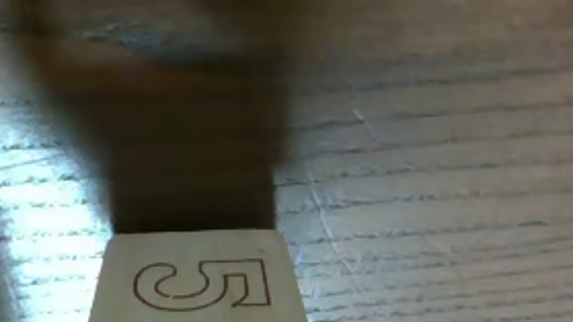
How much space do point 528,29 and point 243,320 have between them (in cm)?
6.6

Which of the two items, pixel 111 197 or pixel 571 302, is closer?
pixel 111 197

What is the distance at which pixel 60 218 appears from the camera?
0.365ft

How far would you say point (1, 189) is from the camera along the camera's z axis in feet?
0.351

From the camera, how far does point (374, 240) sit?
12.5 cm

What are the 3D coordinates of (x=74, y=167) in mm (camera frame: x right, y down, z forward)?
(-35, 1, 108)

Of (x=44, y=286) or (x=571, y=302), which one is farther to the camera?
(x=571, y=302)

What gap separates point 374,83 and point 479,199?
0.031 metres

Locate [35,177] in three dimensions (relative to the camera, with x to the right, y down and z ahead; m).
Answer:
(-0.042, 0.003, 0.107)

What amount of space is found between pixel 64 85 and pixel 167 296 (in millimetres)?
37

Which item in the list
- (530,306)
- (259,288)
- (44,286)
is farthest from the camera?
(530,306)

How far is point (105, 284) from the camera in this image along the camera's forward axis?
0.096m

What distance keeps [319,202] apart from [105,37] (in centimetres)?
4.7

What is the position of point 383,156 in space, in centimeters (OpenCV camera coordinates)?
(1.6, -0.1, 11.8)

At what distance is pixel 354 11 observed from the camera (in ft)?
0.349

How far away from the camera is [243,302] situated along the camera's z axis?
0.305ft

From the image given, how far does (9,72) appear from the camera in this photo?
9.9cm

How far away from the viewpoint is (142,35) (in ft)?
0.331

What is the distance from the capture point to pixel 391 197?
122 mm

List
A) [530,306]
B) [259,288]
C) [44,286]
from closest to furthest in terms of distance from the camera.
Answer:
[259,288]
[44,286]
[530,306]

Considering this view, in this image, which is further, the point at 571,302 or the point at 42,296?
the point at 571,302

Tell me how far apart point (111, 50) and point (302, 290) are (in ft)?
0.189

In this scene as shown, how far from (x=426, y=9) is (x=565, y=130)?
0.115 feet
